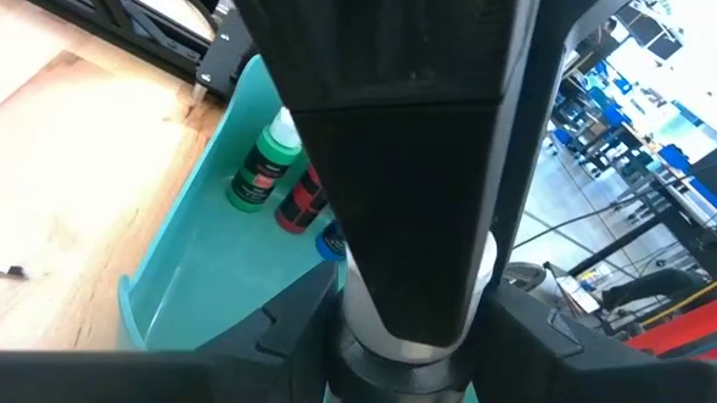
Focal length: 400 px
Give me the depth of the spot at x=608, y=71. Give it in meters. 4.076
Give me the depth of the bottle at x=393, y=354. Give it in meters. 0.074
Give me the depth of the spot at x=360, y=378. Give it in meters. 0.075
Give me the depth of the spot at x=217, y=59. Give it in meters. 0.434
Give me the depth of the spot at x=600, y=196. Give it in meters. 4.116
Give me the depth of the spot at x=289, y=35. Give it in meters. 0.048
